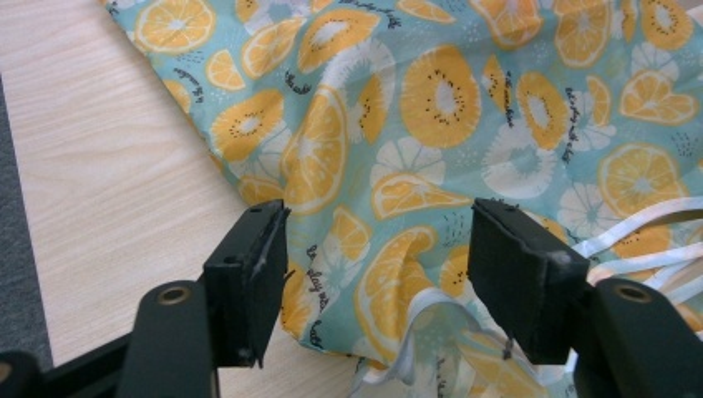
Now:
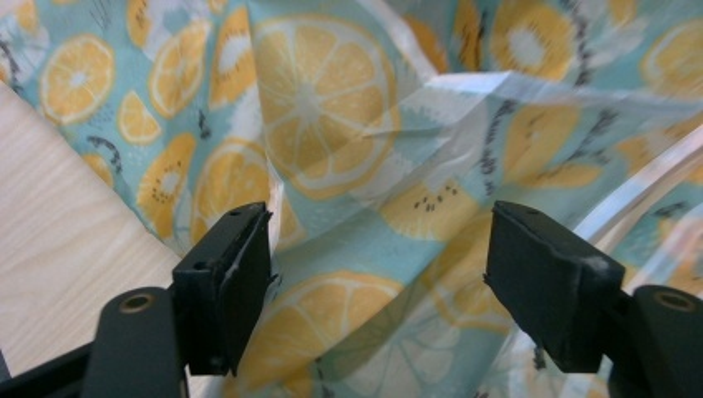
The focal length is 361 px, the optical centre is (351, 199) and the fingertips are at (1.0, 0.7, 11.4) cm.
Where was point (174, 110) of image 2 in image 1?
[261, 73]
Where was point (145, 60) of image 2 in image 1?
[244, 32]
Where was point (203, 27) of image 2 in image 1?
[301, 19]
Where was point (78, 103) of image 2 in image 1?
[172, 41]
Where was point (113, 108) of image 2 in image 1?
[204, 56]
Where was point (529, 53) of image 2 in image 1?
[540, 116]
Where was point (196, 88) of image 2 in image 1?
[285, 56]
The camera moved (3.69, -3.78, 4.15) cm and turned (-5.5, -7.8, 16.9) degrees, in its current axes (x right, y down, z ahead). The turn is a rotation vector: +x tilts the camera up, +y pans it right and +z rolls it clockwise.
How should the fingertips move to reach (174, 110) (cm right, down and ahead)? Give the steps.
Same point in image 1: (261, 73)
Lens distortion: small
With the camera's turn undone = (261, 73) rotated by (5.5, 7.8, -16.9) degrees = (271, 63)
Shift in x = 271 − 174 = 97 px
Pixels from centre = 271 − 351 = -80 px
Depth = (focal length × move right − pixels from centre × move ahead) ÷ shift = (361 × 3.69 − (-80) × 4.15) ÷ 97 = (1332.09 − (-332)) ÷ 97 = 1664.09 ÷ 97 = 17.2 cm
Right of the camera = (x − centre x) × depth ÷ focal length = (174 − 351) × 17.2 ÷ 361 = -8.4 cm
Down from the camera = (y − centre y) × depth ÷ focal length = (110 − 199) × 17.2 ÷ 361 = -4.2 cm
Offset = (right, down, depth) − fingertips = (-8.4, -4.2, 17.2) − (1.0, 0.7, 11.4) = (-9.4, -4.9, 5.8) cm
Would closing now pinch that exact spot? no
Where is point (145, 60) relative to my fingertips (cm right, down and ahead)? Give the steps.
Same point in image 1: (244, 32)
Lens distortion: small
With the camera's turn undone = (244, 32) rotated by (5.5, 7.8, -16.9) degrees = (243, 28)
Shift in x = 243 − 145 = 98 px
Pixels from centre = 243 − 351 = -108 px
Depth = (focal length × move right − pixels from centre × move ahead) ÷ shift = (361 × 3.69 − (-108) × 4.15) ÷ 98 = (1332.09 − (-448.2)) ÷ 98 = 1780.29 ÷ 98 = 18.2 cm
Right of the camera = (x − centre x) × depth ÷ focal length = (145 − 351) × 18.2 ÷ 361 = -10.4 cm
Down from the camera = (y − centre y) × depth ÷ focal length = (60 − 199) × 18.2 ÷ 361 = -7.0 cm
Offset = (right, down, depth) − fingertips = (-10.4, -7.0, 18.2) − (1.0, 0.7, 11.4) = (-11.4, -7.7, 6.8) cm
Would closing now pinch that exact spot? no
